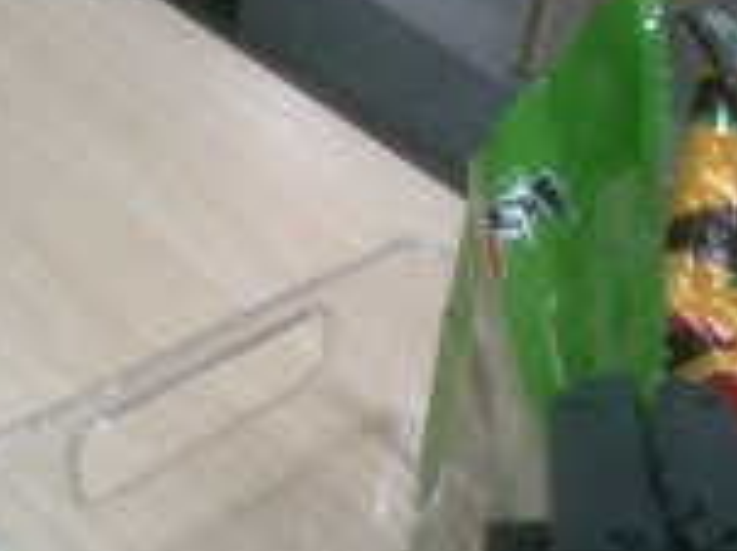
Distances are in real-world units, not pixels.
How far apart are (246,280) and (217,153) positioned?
0.080 meters

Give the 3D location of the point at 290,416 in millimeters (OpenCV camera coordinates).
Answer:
(-25, 48, 363)

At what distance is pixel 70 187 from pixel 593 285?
1.115 feet

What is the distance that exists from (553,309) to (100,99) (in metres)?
0.380

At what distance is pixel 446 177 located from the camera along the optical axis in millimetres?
1531

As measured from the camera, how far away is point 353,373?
38.2 cm

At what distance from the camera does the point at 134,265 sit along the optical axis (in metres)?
0.413

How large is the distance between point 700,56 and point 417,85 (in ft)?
4.993

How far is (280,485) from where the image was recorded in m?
0.342

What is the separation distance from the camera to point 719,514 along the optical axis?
0.077m

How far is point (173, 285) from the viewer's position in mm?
408

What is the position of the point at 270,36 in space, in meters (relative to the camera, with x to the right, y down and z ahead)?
(-0.143, -0.368, 1.759)

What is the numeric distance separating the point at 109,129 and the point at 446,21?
1.458 meters

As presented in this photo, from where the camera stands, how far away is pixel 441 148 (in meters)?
1.584

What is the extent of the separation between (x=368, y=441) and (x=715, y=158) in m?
0.197

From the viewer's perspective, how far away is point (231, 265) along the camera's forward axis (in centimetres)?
41.9

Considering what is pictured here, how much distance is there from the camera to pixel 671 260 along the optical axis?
7.24 inches

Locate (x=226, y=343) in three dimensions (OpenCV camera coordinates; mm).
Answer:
(-35, 18, 284)
